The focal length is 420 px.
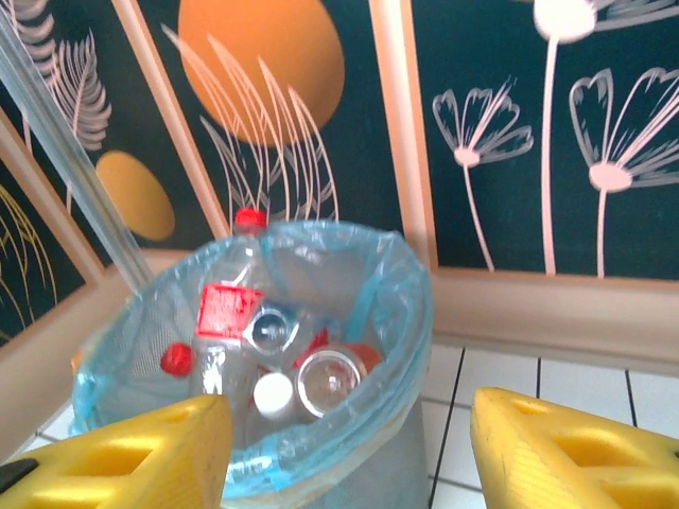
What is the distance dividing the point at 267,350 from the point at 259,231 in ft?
0.44

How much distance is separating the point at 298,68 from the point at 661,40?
14.12 inches

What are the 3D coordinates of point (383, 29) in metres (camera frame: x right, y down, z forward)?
(0.047, -0.243, 0.440)

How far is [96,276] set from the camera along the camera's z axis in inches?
31.84

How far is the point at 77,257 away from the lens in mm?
775

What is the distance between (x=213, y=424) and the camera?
83 mm

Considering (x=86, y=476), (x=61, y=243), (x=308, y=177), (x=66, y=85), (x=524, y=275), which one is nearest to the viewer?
(x=86, y=476)

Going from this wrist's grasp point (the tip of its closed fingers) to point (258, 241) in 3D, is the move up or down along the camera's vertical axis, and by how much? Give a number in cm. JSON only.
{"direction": "up", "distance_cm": 5.2}

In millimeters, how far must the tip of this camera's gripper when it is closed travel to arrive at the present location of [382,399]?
154

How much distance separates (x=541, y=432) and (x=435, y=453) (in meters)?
0.47

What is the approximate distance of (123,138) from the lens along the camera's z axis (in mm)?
684

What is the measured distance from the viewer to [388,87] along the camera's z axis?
47.3cm

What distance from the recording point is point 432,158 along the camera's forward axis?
0.50m

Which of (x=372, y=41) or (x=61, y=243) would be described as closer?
(x=372, y=41)

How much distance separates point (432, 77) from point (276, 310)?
0.30 m

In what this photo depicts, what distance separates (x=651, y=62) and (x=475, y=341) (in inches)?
15.49

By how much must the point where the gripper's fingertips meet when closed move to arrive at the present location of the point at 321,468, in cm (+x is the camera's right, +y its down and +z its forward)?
(-1.2, 8.2, 13.9)

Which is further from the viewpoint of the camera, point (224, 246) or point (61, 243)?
point (61, 243)

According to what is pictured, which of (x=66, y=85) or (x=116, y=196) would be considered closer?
(x=66, y=85)

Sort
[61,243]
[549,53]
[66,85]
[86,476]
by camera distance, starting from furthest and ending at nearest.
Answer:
1. [61,243]
2. [66,85]
3. [549,53]
4. [86,476]

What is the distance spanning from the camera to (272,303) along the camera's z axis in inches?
13.31

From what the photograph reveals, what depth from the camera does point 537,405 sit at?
0.259 feet

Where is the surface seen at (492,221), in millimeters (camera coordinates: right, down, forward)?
(192, -47, 522)

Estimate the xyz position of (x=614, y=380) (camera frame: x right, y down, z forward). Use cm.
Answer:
(34.2, 15.1, 51.5)

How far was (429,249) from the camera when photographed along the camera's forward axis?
584mm

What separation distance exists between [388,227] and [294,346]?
0.30 metres

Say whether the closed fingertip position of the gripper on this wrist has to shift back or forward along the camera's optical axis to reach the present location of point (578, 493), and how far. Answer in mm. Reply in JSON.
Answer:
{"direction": "back", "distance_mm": 40}
